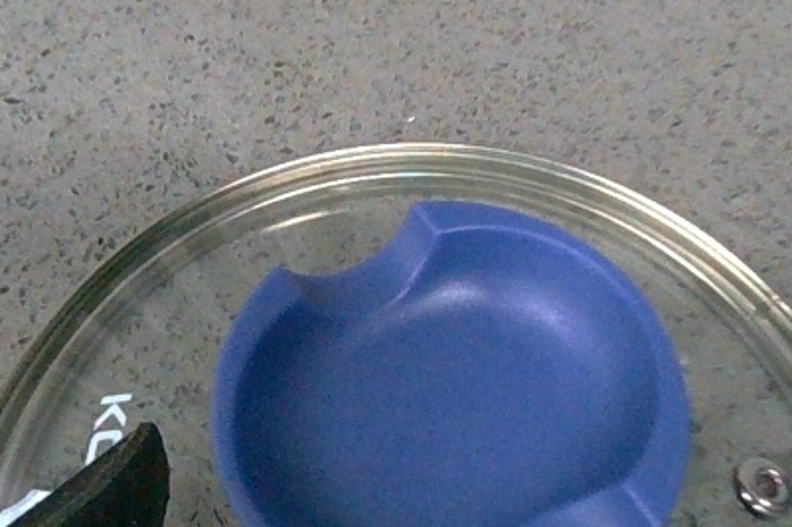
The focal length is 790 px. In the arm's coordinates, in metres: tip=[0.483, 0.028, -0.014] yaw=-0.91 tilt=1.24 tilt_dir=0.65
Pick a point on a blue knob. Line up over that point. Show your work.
Blue knob: at (453, 439)
Spot straight below the gripper: (472, 458)
Offset right in the image ~ -0.002 m
Offset up in the image ~ 0.002 m
Image right, in the arm's axes = (cos(yaw), sin(yaw)) = (cos(-0.91), sin(-0.91)) = (0.614, -0.790)
Image up, in the arm's axes = (-sin(yaw), cos(yaw)) = (0.790, 0.614)
Move = offset right * image right + offset up * image up = -0.002 * (0.614, -0.790) + 0.002 * (0.790, 0.614) = (0.000, 0.003) m
Goal = tip + move = (0.483, 0.028) + (0.000, 0.003) = (0.483, 0.031) m
Length of the move = sqrt(0.000**2 + 0.003**2) = 0.003 m
Lined up already (within 0.02 m)? 0.003 < 0.02, so yes
